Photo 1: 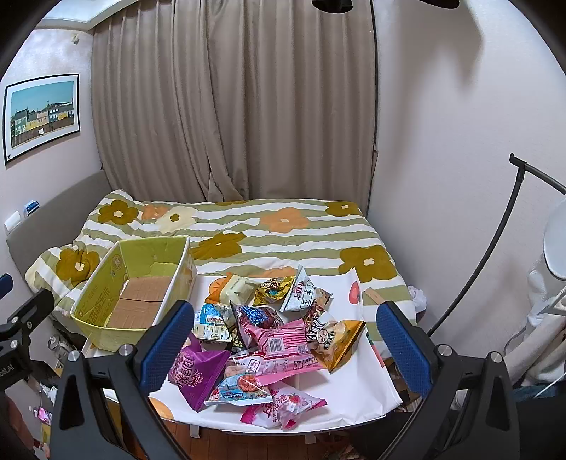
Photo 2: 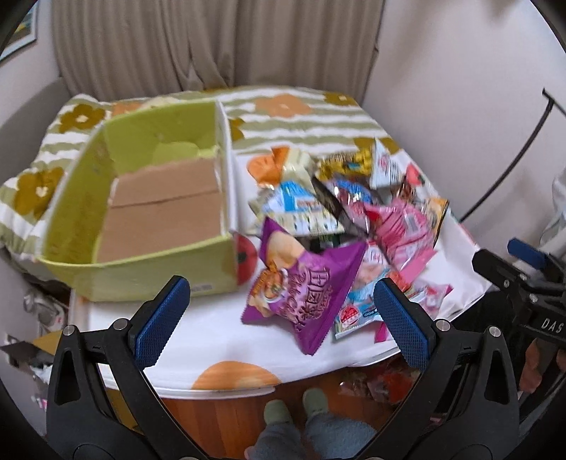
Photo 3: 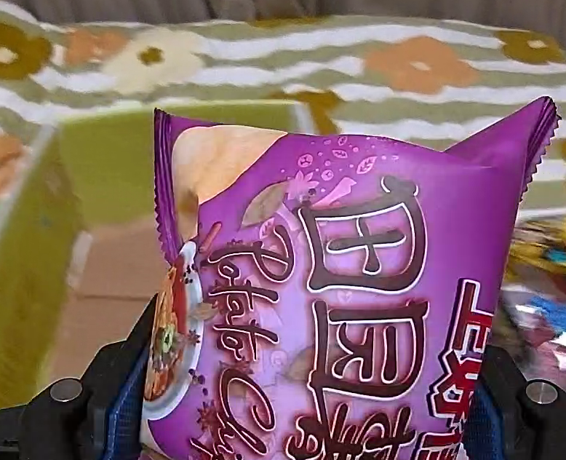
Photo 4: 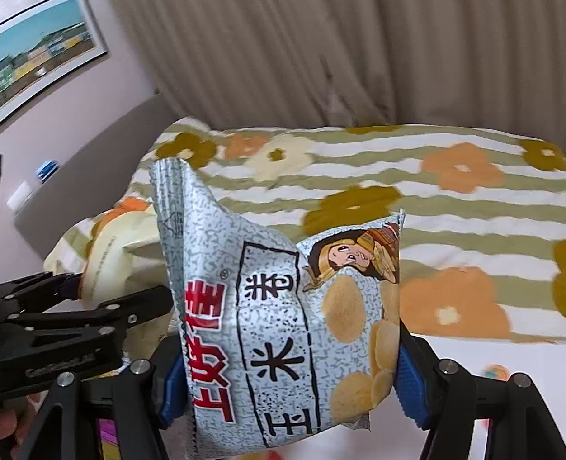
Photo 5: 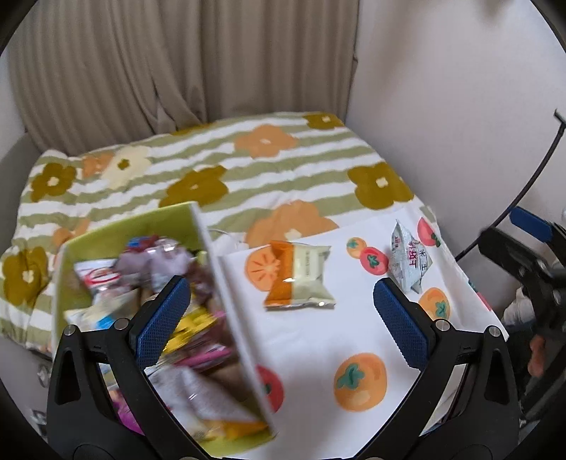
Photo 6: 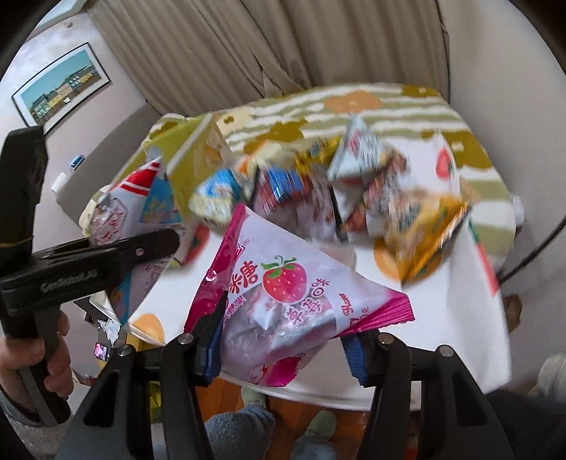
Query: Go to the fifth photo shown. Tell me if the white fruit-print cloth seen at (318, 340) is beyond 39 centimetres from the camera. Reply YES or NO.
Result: NO
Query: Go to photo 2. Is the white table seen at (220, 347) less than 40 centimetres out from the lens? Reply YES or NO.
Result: YES
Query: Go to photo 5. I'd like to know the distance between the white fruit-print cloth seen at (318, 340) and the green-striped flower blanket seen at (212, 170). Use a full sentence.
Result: The straight-line distance between the white fruit-print cloth seen at (318, 340) and the green-striped flower blanket seen at (212, 170) is 72.3 centimetres.
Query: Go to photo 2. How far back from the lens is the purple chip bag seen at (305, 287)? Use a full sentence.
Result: By my estimate, the purple chip bag seen at (305, 287) is 17.9 centimetres from the camera.
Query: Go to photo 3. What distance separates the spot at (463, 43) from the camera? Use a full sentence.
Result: Seen from the camera, the spot at (463, 43) lies at a depth of 106.0 centimetres.
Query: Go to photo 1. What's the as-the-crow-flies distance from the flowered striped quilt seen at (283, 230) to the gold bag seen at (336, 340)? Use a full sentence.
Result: Measured in 3D, the distance from the flowered striped quilt seen at (283, 230) to the gold bag seen at (336, 340) is 79.5 centimetres.
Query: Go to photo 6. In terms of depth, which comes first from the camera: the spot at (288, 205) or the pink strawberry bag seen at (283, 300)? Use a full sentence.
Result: Of the spot at (288, 205) and the pink strawberry bag seen at (283, 300), nearest the camera position is the pink strawberry bag seen at (283, 300).
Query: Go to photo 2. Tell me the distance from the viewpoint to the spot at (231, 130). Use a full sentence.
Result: Relative to the camera, the spot at (231, 130) sits at a depth of 81.0 centimetres.
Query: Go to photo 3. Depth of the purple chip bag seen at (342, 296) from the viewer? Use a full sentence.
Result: The purple chip bag seen at (342, 296) lies at roughly 7.1 centimetres from the camera.
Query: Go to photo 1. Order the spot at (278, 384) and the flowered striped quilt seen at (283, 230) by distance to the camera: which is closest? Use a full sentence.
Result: Measured from the camera, the closer of the spot at (278, 384) and the flowered striped quilt seen at (283, 230) is the spot at (278, 384).
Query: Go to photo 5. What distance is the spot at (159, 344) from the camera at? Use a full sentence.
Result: From where the picture was taken, the spot at (159, 344) is about 6.7 centimetres away.
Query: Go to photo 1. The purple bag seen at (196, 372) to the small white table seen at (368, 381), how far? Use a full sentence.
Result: The purple bag seen at (196, 372) and the small white table seen at (368, 381) are 28.3 centimetres apart.
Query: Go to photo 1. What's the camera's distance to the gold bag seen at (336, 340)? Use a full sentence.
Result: The range from the camera to the gold bag seen at (336, 340) is 33.9 centimetres.
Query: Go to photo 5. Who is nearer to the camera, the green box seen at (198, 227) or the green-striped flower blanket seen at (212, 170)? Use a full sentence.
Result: Between the green box seen at (198, 227) and the green-striped flower blanket seen at (212, 170), the one closer to the camera is the green box.
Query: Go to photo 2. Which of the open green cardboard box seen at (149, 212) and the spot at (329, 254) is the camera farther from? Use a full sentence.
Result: Out of the open green cardboard box seen at (149, 212) and the spot at (329, 254), the one further from the camera is the open green cardboard box seen at (149, 212).
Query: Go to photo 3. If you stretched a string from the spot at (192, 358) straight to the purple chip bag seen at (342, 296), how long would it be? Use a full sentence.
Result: The actual distance between the spot at (192, 358) and the purple chip bag seen at (342, 296) is close to 3.1 centimetres.
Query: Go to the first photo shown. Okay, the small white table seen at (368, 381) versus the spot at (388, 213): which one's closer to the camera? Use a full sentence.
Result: In the comparison between the small white table seen at (368, 381) and the spot at (388, 213), the closer to the camera is the small white table seen at (368, 381).
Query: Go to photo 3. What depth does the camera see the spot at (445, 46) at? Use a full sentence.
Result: Seen from the camera, the spot at (445, 46) lies at a depth of 105.3 centimetres.
